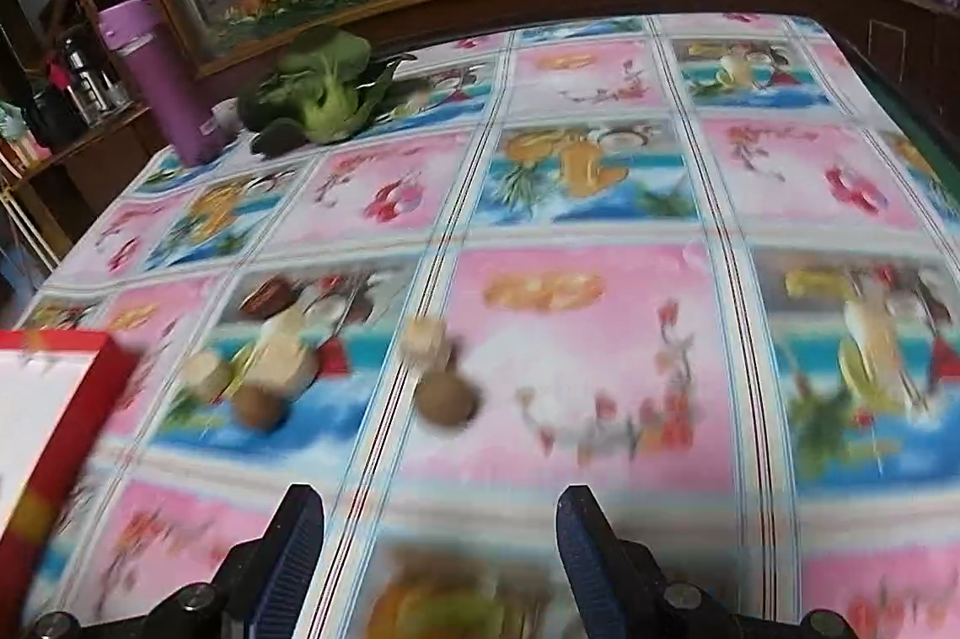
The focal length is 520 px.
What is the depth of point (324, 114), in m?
0.374
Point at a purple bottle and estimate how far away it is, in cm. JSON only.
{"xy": [133, 29], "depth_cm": 37.1}
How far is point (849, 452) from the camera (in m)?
0.134
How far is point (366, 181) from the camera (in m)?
0.336
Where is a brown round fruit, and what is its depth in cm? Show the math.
Location: (447, 401)
Endpoints: (417, 385), (475, 414)
Apparent size = sqrt((475 - 417)^2 + (414 - 385)^2) = 65 px
True size ≈ 2.3 cm
Distance from the camera = focal length * true size / apparent size = 520 * 2.3 / 65 = 18.4 cm
